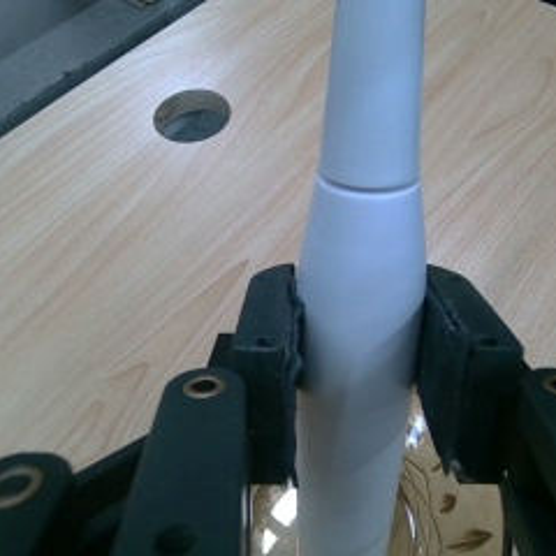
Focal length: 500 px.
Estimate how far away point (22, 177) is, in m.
0.298
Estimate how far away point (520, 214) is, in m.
0.274
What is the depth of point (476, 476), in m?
0.080
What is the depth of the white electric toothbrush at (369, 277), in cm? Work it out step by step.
Real span ≈ 2.3 cm
Edges: (299, 277), (424, 278)
Span in pixels = sqrt((424 - 299)^2 + (278 - 277)^2) = 125 px
Distance from the camera = focal length * real span / span in pixels = 500 * 2.3 / 125 = 9.2 cm
